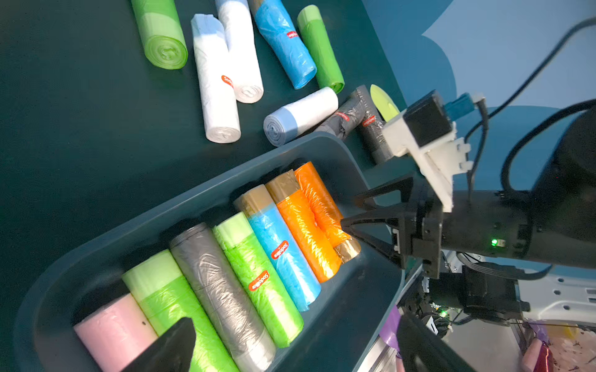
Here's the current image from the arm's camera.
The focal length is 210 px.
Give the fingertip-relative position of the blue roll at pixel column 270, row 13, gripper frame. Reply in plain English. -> Approximately 3.6 centimeters to the left, 17.9 centimeters up and 33.3 centimeters forward.
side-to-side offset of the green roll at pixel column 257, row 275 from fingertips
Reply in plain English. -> Roughly 3.9 centimeters to the left for the green roll at pixel column 257, row 275.
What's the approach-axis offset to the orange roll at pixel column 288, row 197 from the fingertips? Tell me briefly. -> Around 17.6 centimeters forward.
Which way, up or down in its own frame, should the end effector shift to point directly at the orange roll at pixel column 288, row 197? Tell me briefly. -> You'd move down.
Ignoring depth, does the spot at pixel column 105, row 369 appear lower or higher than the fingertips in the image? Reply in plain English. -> The spot at pixel column 105, row 369 is lower in the image.
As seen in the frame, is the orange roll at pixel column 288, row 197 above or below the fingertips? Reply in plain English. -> In the frame, the orange roll at pixel column 288, row 197 is above the fingertips.
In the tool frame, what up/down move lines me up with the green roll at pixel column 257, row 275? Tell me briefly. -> Move 8.3 centimeters down.
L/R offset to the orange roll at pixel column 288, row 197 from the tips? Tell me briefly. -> Roughly 0.7 centimeters to the left.
